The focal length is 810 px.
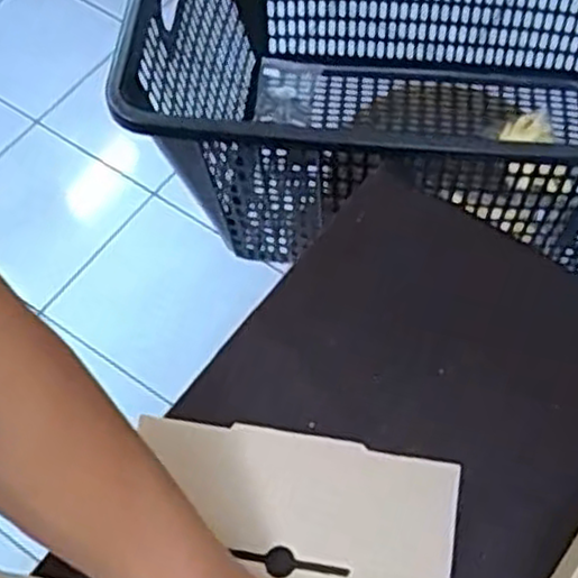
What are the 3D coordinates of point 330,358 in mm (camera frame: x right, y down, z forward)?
(27, 46, 529)

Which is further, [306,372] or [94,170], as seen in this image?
[94,170]

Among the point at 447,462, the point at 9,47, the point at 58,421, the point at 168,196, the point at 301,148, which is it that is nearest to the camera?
the point at 58,421

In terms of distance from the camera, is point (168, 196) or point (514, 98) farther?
point (168, 196)

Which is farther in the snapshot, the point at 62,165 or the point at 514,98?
the point at 62,165

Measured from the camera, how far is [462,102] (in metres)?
1.071

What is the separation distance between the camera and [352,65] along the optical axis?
3.541 feet

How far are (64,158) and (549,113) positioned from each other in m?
1.038

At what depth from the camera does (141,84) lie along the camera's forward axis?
0.732 meters

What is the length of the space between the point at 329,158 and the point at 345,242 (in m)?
0.113

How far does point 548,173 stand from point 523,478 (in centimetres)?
28.1

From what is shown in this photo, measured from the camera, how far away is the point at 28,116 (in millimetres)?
1677

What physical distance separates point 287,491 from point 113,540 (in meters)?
0.144

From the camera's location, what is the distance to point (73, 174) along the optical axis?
1730 mm

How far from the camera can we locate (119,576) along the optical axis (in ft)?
1.252

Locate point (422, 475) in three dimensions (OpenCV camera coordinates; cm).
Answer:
(8.2, 11.4, 49.2)

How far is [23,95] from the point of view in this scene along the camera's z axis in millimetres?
1710

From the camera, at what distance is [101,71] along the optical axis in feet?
5.385

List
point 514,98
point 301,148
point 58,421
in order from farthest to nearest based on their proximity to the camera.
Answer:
1. point 514,98
2. point 301,148
3. point 58,421

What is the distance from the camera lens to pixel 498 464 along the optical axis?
0.491 meters

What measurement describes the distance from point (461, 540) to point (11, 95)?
59.52 inches

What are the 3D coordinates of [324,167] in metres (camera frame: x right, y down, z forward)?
(0.031, -0.103, 0.690)

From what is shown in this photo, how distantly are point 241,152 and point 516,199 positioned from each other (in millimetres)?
244
